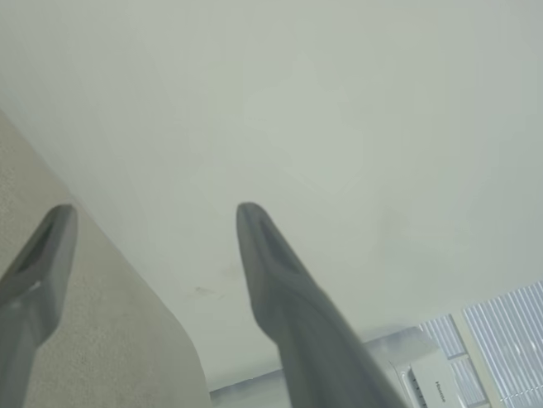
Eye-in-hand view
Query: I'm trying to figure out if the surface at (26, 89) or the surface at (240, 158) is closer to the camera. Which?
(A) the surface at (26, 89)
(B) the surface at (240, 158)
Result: A
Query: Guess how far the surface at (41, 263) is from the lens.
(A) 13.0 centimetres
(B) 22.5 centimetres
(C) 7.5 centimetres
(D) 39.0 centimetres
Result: C
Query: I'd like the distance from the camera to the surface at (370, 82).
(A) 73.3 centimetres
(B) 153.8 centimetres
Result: A
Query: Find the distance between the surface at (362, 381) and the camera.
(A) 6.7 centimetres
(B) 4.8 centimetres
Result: A
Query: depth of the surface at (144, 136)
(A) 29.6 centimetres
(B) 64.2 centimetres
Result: B
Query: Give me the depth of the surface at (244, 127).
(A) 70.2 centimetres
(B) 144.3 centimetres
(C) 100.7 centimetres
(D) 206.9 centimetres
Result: A
